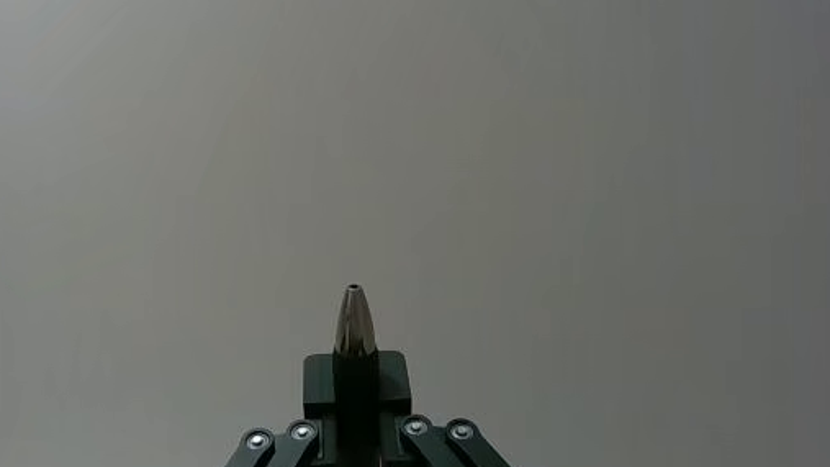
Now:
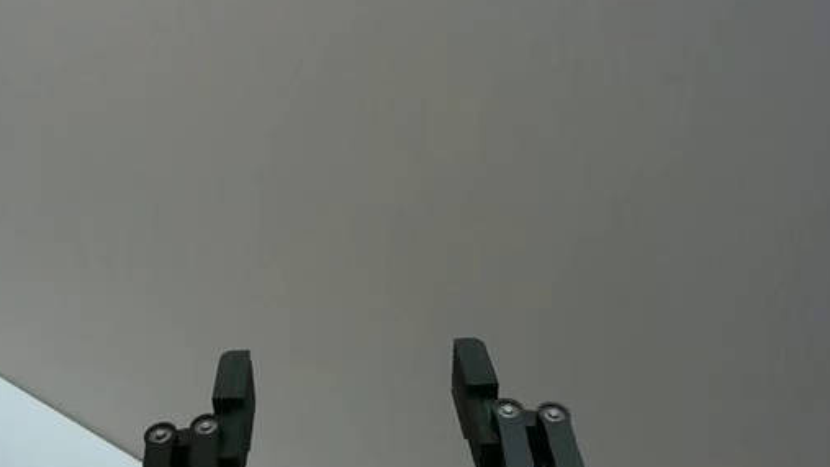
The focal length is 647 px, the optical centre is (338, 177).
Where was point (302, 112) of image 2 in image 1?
[277, 310]
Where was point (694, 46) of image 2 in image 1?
[569, 190]
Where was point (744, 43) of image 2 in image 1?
[607, 180]
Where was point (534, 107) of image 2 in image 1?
[460, 269]
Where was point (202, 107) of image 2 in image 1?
[197, 321]
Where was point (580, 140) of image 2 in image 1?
[506, 290]
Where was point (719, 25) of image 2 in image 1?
[582, 168]
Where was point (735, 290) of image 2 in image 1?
[684, 402]
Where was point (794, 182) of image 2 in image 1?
[694, 293]
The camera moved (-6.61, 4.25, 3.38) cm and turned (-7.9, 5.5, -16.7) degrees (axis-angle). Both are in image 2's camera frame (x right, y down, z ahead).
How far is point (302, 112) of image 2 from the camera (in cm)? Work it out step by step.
In image 1: (277, 310)
Lens distortion: small
With the camera's turn undone = (277, 310) rotated by (7.9, -5.5, 16.7) degrees = (193, 190)
Parallax in x = 193 - 302 = -109 px
Pixels from centre = 193 - 338 = -145 px
Depth = (focal length * move right - pixels from centre * move ahead) / parallax = (647 * (-6.61) - (-145) * 3.38) / (-109) = (-4276.67 - (-490.1)) / (-109) = -3786.57 / (-109) = 34.7 cm
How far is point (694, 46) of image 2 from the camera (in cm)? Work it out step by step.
In image 1: (569, 190)
Lens distortion: small
With the camera's turn undone = (569, 190) rotated by (7.9, -5.5, 16.7) degrees = (502, 158)
Parallax in x = 502 - 694 = -192 px
Pixels from centre = 502 - 338 = 164 px
Depth = (focal length * move right - pixels from centre * move ahead) / parallax = (647 * (-6.61) - 164 * 3.38) / (-192) = (-4276.67 - 554.32) / (-192) = -4830.99 / (-192) = 25.2 cm
